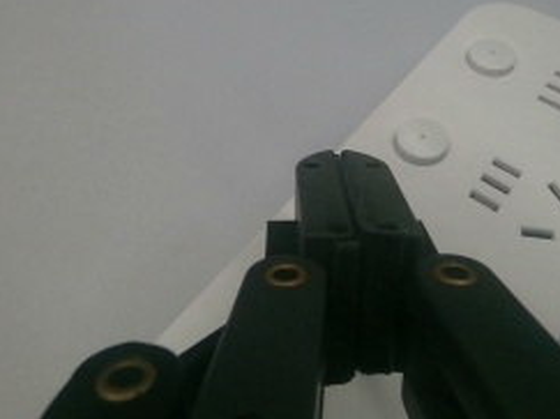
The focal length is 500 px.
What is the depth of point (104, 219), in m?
0.162
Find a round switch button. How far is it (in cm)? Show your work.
Location: (422, 139)
Opposite edges: (395, 141), (448, 141)
Apparent size = 448 - 395 = 53 px
Real size ≈ 1.4 cm
Distance from the camera = focal length · real size / apparent size = 500 · 1.4 / 53 = 13.2 cm
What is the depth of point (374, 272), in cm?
7.3
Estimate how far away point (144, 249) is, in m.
0.155
